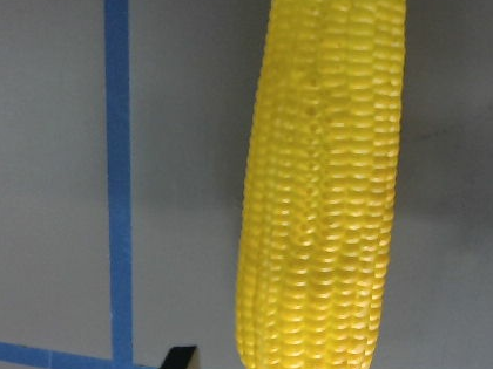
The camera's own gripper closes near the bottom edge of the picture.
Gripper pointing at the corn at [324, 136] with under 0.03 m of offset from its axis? nope
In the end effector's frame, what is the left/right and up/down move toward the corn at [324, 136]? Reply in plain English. Aligning the claw with the corn at [324, 136] in the gripper's frame takes 0.011 m to the left and 0.065 m up.
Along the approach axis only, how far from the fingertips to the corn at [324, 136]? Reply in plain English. The gripper's remaining advance to be level with the corn at [324, 136] is 0.005 m.
